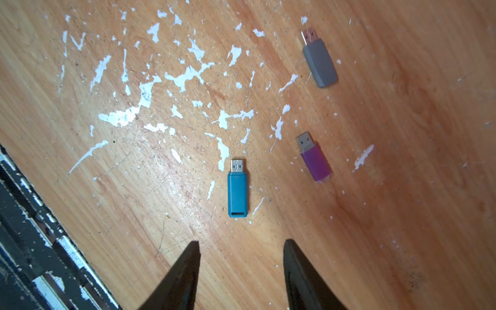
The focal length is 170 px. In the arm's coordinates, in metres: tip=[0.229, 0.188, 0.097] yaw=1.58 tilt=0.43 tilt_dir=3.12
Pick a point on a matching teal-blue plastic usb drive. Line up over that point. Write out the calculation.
Matching teal-blue plastic usb drive: at (237, 193)
Where the gripper would land: (243, 203)
Error right in the picture ≈ -0.006 m
Error up in the picture ≈ 0.010 m
Picture right, in the arm's axes = (cos(yaw), sin(yaw)) = (cos(1.58), sin(1.58)) = (-0.009, 1.000)
Picture up, in the arm's axes = (-sin(yaw), cos(yaw)) = (-1.000, -0.009)
Move = error right × picture right + error up × picture up = -0.006 × (-0.009, 1.000) + 0.010 × (-1.000, -0.009) = (-0.010, -0.006) m
Goal = tip + move = (0.229, 0.188) + (-0.010, -0.006) = (0.219, 0.182) m
Distance to move = √((-0.010)² + (-0.006)²) = 0.012 m
Lined up before moving (within 0.02 m)? 0.012 < 0.02, so yes
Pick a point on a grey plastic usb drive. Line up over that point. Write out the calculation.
Grey plastic usb drive: at (319, 63)
Where the gripper would land: (243, 203)
Error right in the picture ≈ 0.072 m
Error up in the picture ≈ 0.130 m
Picture right, in the arm's axes = (cos(yaw), sin(yaw)) = (cos(1.58), sin(1.58)) = (-0.009, 1.000)
Picture up, in the arm's axes = (-sin(yaw), cos(yaw)) = (-1.000, -0.009)
Move = error right × picture right + error up × picture up = 0.072 × (-0.009, 1.000) + 0.130 × (-1.000, -0.009) = (-0.131, 0.071) m
Goal = tip + move = (0.229, 0.188) + (-0.131, 0.071) = (0.098, 0.259) m
Distance to move = √((-0.131)² + 0.071²) = 0.149 m
Lined up before moving (within 0.02 m)? 0.149 ≥ 0.02, so no
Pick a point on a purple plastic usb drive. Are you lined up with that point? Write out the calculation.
Purple plastic usb drive: at (315, 160)
Where the gripper would land: (243, 203)
Error right in the picture ≈ 0.071 m
Error up in the picture ≈ 0.041 m
Picture right, in the arm's axes = (cos(yaw), sin(yaw)) = (cos(1.58), sin(1.58)) = (-0.009, 1.000)
Picture up, in the arm's axes = (-sin(yaw), cos(yaw)) = (-1.000, -0.009)
Move = error right × picture right + error up × picture up = 0.071 × (-0.009, 1.000) + 0.041 × (-1.000, -0.009) = (-0.042, 0.071) m
Goal = tip + move = (0.229, 0.188) + (-0.042, 0.071) = (0.187, 0.259) m
Distance to move = √((-0.042)² + 0.071²) = 0.082 m
Lined up (within 0.02 m)? 0.082 ≥ 0.02, so no
